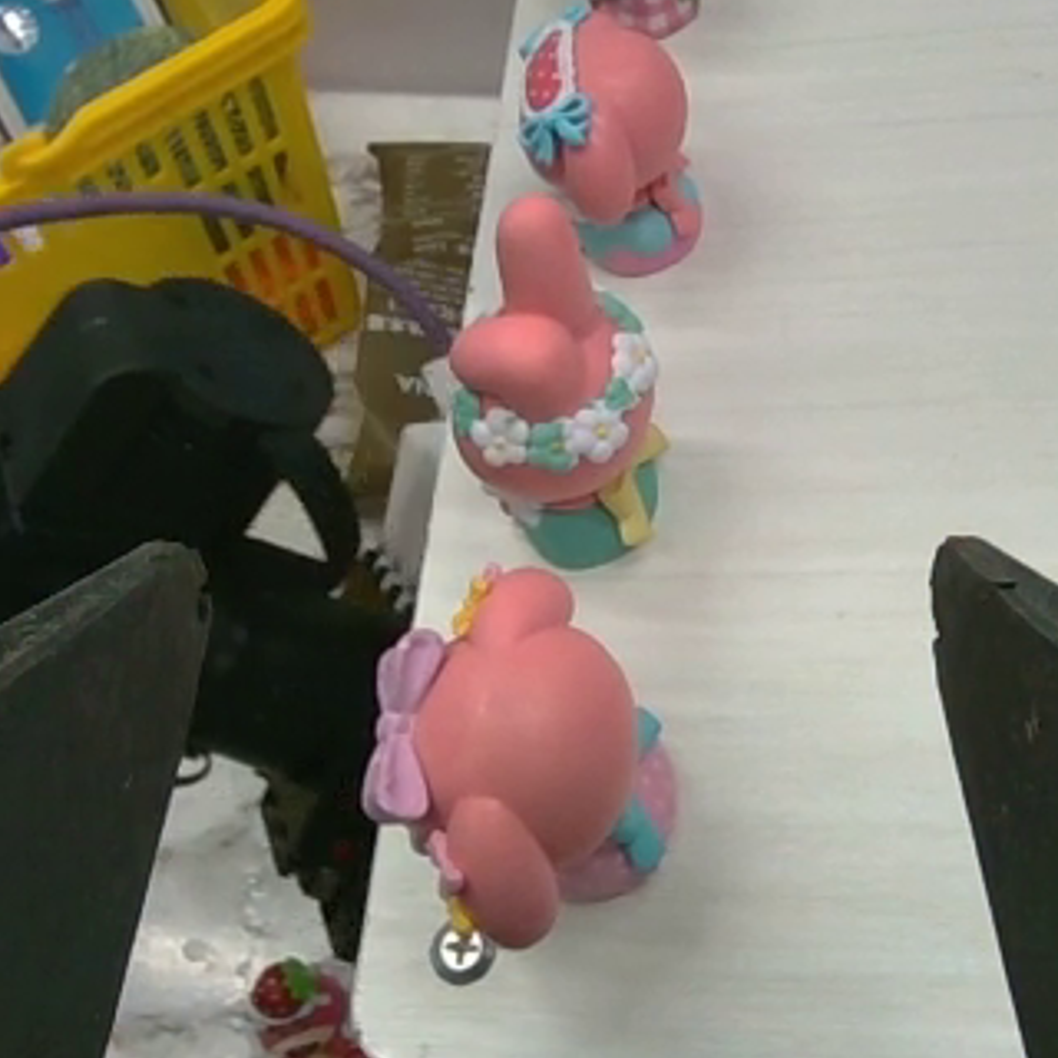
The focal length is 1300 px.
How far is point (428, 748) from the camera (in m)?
0.200
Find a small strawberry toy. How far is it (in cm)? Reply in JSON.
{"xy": [299, 1006], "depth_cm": 50.9}
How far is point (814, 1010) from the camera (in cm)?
21.8
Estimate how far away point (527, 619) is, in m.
0.211
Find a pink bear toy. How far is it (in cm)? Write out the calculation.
Location: (520, 762)
Opposite edges: (410, 832), (626, 685)
Size in the image = √((626 - 410)² + (832 - 685)²) = 261 px
True size ≈ 4.0 cm
Distance = focal length × true size / size in the image = 1300 × 4.0 / 261 = 19.9 cm
